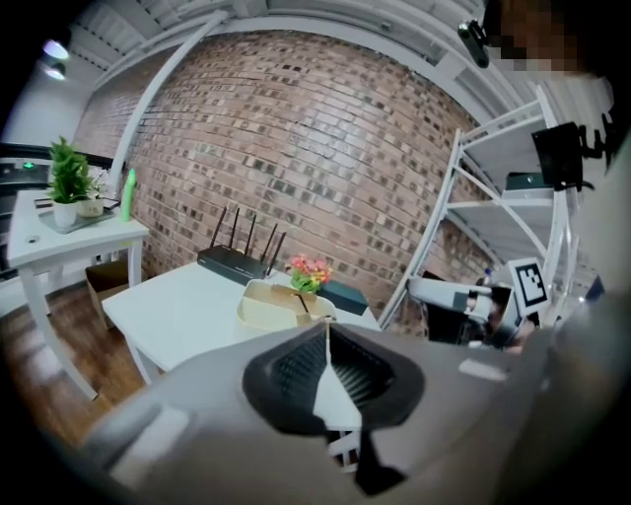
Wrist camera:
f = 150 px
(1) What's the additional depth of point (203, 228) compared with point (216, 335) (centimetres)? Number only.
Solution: 41.7
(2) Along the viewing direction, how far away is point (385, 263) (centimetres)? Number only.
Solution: 73.6
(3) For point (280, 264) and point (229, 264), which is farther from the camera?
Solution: point (280, 264)
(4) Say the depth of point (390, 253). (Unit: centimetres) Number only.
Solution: 72.7
